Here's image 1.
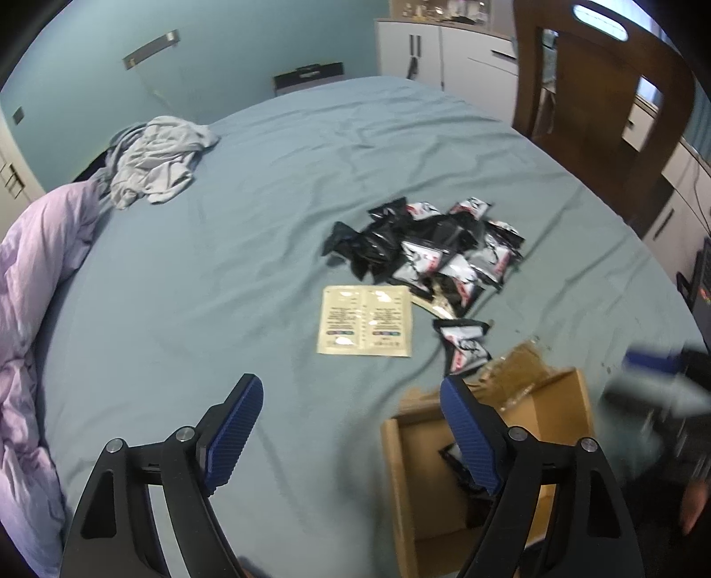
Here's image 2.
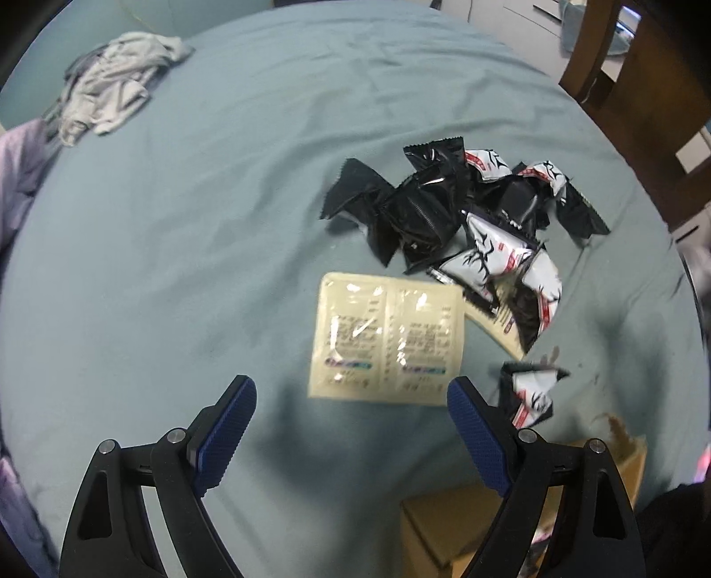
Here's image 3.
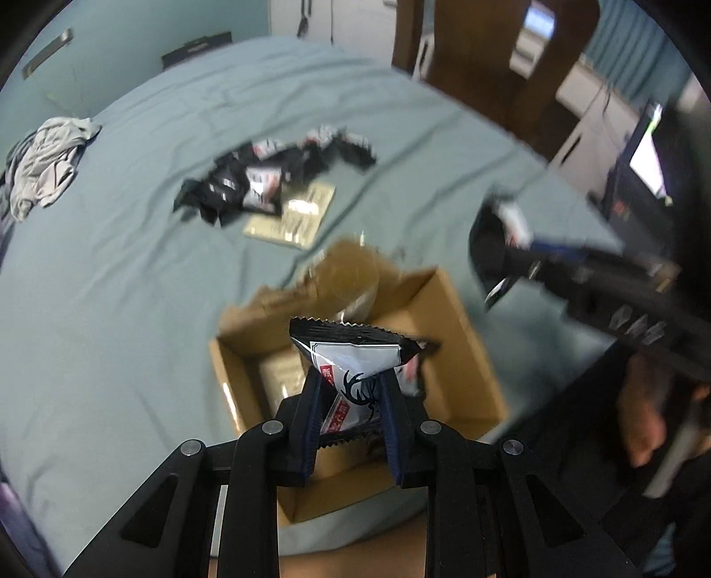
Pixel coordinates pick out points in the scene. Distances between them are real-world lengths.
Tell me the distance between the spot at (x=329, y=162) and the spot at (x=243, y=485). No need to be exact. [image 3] Roughly 35 cm
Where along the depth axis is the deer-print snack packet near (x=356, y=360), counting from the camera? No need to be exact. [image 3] Roughly 11 cm
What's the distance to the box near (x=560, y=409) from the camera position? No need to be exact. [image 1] Roughly 19 cm
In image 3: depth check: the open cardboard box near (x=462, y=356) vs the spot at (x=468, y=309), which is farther The spot at (x=468, y=309)
